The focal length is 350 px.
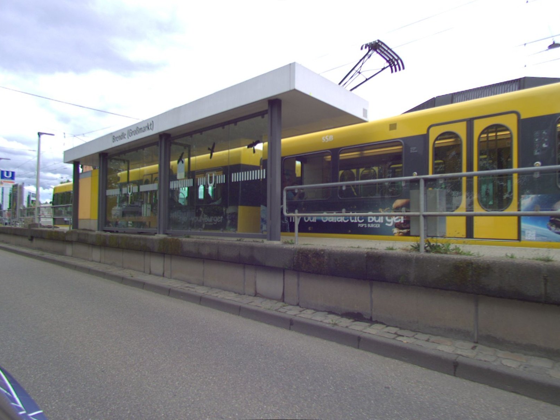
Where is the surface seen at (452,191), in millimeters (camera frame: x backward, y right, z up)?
(-3900, 1941, 201)

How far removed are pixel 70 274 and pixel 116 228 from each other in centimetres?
162

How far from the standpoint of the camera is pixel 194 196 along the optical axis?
728 centimetres

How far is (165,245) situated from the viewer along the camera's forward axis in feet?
24.7

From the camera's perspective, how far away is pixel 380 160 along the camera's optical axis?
957 cm

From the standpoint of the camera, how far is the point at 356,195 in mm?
7572

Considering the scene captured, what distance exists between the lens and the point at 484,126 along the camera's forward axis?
19.2ft

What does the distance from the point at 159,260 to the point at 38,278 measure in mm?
3740

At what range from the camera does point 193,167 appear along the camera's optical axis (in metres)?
11.6

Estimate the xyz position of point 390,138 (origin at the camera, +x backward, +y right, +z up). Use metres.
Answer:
(-6.97, 2.22, 1.40)

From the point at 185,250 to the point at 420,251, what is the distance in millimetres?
4539

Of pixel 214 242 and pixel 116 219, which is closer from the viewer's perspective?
pixel 214 242

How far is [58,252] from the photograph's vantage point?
12.7 meters

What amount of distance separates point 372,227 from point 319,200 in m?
1.46

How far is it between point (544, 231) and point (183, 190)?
7306mm

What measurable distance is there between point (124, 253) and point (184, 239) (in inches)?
112

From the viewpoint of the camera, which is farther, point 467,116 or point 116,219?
point 116,219

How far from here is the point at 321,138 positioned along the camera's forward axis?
8.11m

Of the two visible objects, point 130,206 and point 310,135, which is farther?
point 130,206

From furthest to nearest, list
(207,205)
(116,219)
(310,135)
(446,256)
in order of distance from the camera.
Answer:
1. (207,205)
2. (116,219)
3. (310,135)
4. (446,256)

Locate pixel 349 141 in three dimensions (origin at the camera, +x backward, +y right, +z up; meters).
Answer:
(-7.59, 1.52, 1.45)

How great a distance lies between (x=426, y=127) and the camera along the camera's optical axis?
257 inches

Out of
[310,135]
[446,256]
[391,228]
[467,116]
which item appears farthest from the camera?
[310,135]
